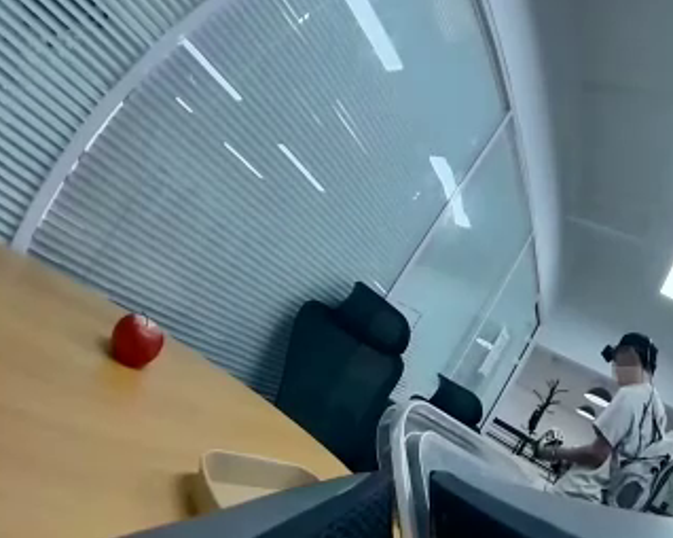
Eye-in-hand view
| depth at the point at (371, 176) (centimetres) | 114 |
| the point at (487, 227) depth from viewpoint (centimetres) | 176 |
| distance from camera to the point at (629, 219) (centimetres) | 246 |
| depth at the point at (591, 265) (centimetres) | 333 |
